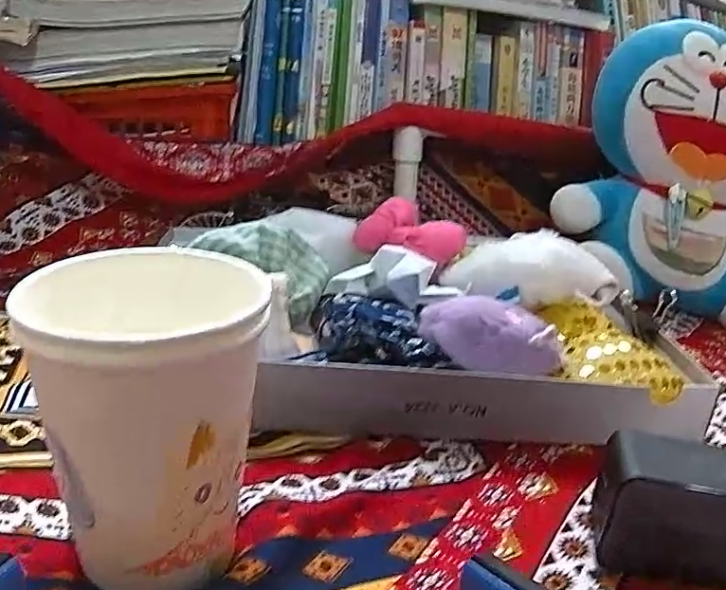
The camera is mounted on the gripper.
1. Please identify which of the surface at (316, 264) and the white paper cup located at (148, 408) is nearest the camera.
The white paper cup located at (148, 408).
